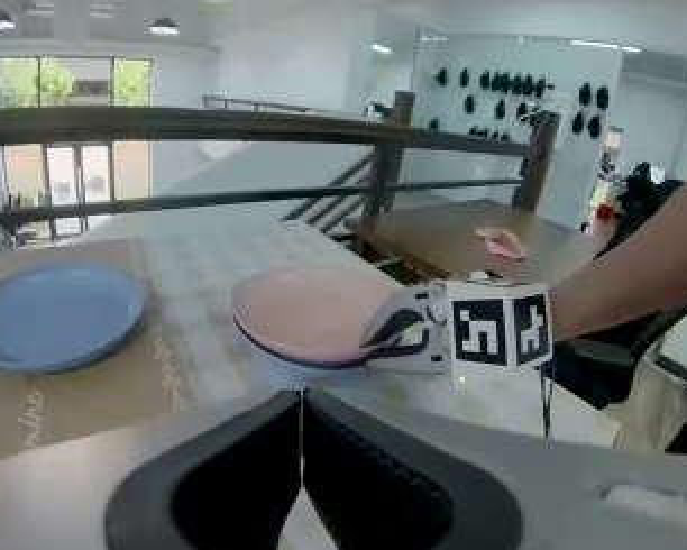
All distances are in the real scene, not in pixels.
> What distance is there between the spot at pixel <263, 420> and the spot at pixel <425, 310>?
Roughly 0.28m
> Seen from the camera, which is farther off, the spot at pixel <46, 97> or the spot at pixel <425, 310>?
The spot at pixel <46, 97>
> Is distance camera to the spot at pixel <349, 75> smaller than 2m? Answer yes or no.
No
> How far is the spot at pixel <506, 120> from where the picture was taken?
Roughly 3.77m
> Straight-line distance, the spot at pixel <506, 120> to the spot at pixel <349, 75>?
Roughly 2.03m
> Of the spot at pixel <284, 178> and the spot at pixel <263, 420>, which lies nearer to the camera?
The spot at pixel <263, 420>
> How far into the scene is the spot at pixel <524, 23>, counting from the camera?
Roughly 2.97m
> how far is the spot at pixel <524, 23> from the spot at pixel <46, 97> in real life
Roughly 7.06m
